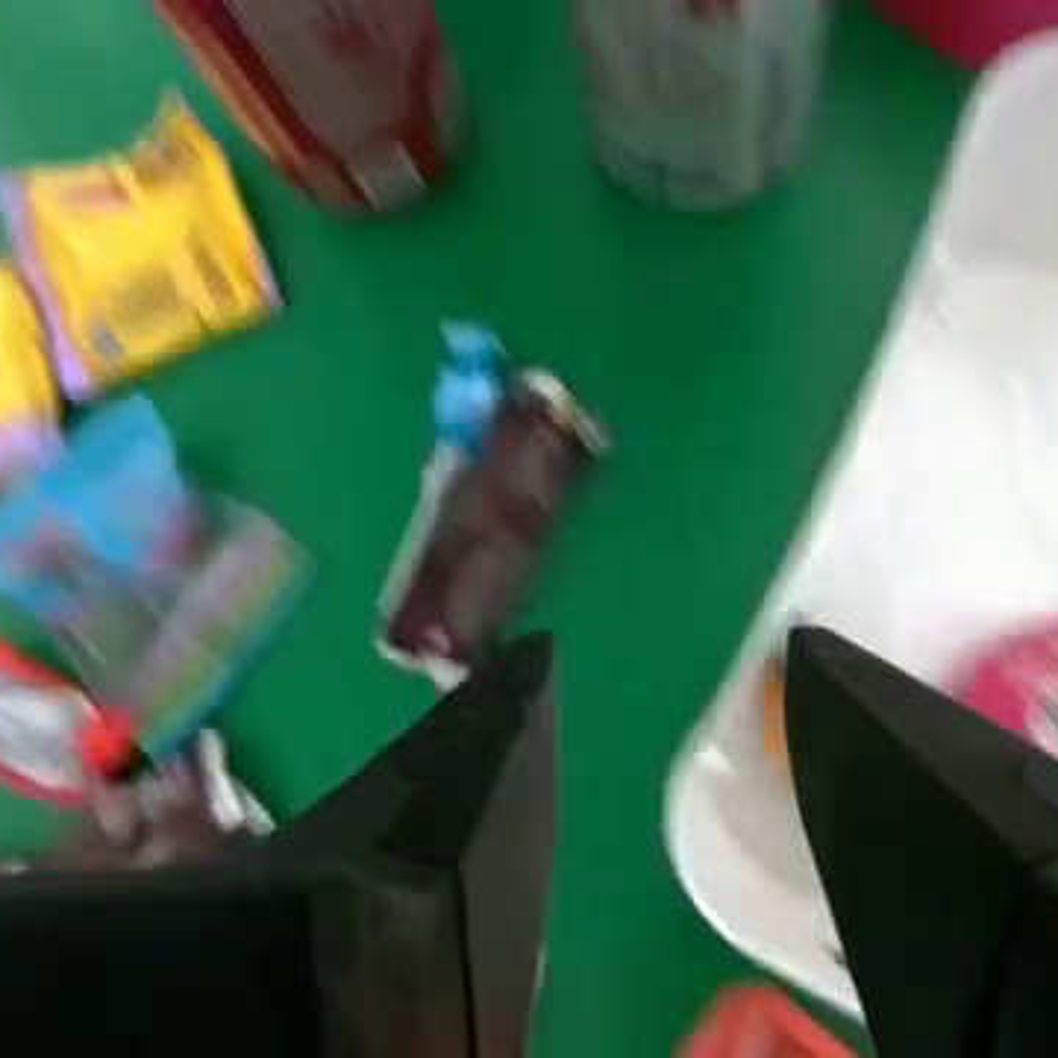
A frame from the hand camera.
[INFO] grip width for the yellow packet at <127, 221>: 7.0 cm
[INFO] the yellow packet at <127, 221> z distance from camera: 29.9 cm
